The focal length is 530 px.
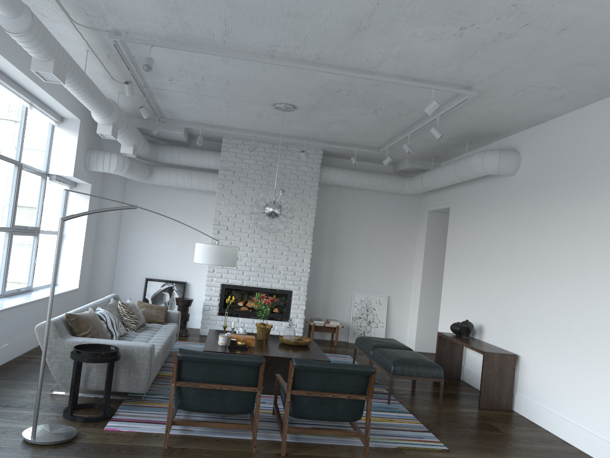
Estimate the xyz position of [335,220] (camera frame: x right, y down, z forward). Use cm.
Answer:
(55, -15, 940)

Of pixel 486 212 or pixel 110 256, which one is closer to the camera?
pixel 486 212

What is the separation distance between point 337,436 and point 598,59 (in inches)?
144

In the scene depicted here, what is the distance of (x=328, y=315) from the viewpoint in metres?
9.34

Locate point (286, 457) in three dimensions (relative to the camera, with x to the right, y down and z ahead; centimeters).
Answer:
(-13, 165, 382)

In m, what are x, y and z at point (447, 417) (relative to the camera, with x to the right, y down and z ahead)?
(1.42, 1.88, 5.28)

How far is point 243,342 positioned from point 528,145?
13.0 ft

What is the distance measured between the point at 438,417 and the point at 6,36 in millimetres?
5414

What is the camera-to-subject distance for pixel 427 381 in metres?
6.82

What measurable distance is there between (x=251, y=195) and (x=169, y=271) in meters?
1.93

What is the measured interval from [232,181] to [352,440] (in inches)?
205

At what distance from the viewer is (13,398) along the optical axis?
444cm

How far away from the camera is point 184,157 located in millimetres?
8617

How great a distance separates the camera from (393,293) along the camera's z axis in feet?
31.2

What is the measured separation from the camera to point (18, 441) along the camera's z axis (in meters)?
3.59

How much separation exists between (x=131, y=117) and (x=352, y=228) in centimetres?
412

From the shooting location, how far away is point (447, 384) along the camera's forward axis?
677 cm

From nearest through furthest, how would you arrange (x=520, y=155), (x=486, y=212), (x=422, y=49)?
(x=422, y=49) → (x=520, y=155) → (x=486, y=212)

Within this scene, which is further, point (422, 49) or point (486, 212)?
point (486, 212)

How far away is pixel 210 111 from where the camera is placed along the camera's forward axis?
23.2ft

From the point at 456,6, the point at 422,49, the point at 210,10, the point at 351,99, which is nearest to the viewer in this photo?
the point at 456,6

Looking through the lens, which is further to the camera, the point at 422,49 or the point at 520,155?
the point at 520,155

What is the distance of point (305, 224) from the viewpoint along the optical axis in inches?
344
